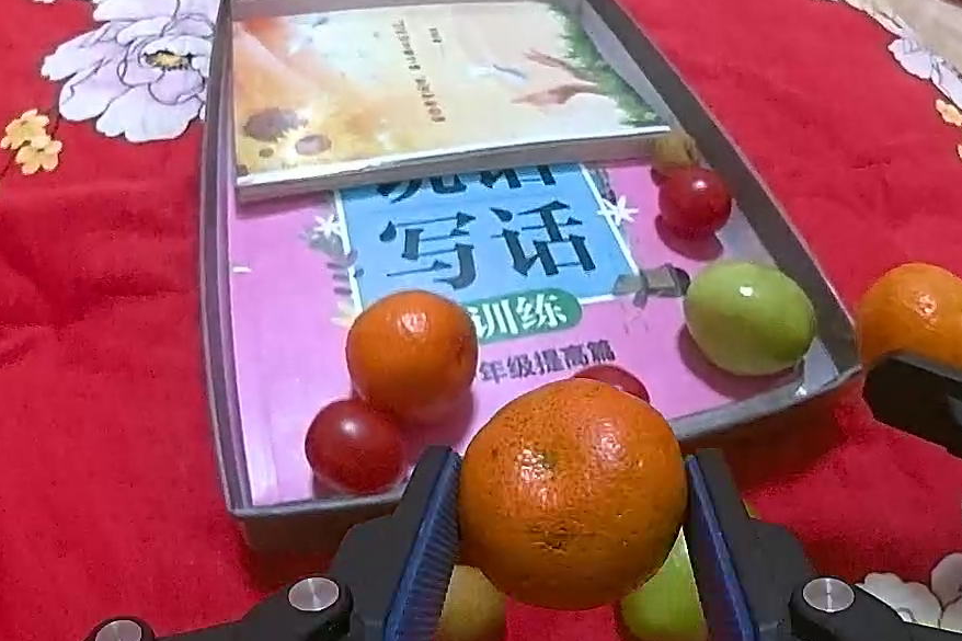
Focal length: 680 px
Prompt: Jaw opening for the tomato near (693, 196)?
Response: Best guess: 0.032 metres.

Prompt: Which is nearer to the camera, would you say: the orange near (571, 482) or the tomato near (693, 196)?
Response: It's the orange.

